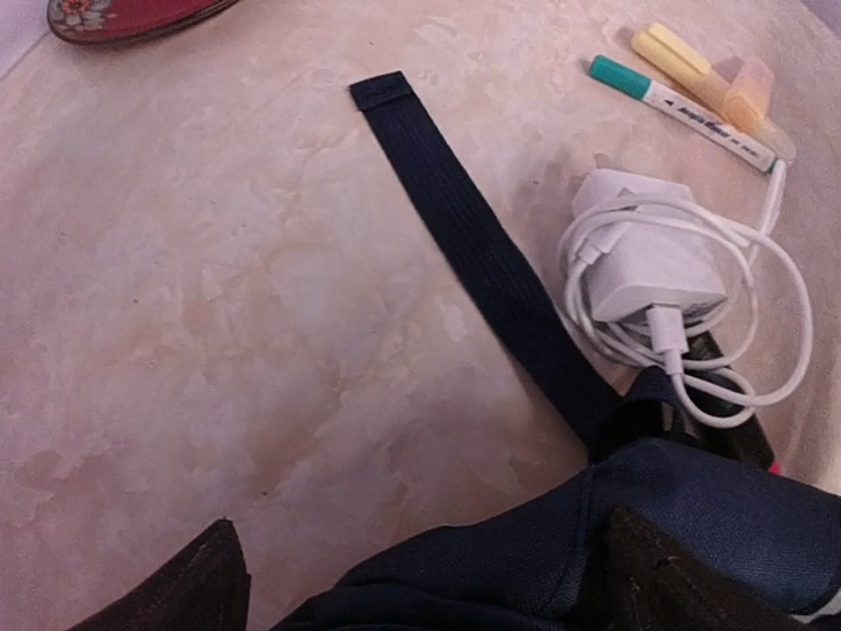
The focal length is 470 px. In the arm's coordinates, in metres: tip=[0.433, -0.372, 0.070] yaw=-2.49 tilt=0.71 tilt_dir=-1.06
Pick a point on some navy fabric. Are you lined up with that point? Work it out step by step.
Navy fabric: pixel (506, 572)
Where the gripper would land if lowered vertically: (427, 544)
Error right in the image ≈ 0.015 m
Error up in the image ≈ -0.005 m
Image right, in the arm's axes = (cos(yaw), sin(yaw)) = (cos(-2.49), sin(-2.49)) = (-0.795, -0.606)
Image up, in the arm's axes = (-sin(yaw), cos(yaw)) = (0.606, -0.795)
Move = error right * image right + error up * image up = 0.015 * (-0.795, -0.606) + (-0.005) * (0.606, -0.795) = (-0.015, -0.005) m
New position = tip + move = (0.433, -0.372) + (-0.015, -0.005) = (0.418, -0.377) m
Length of the move = sqrt((-0.015)^2 + (-0.005)^2) = 0.016 m
Lined up (within 0.02 m)? 0.016 < 0.02, so yes
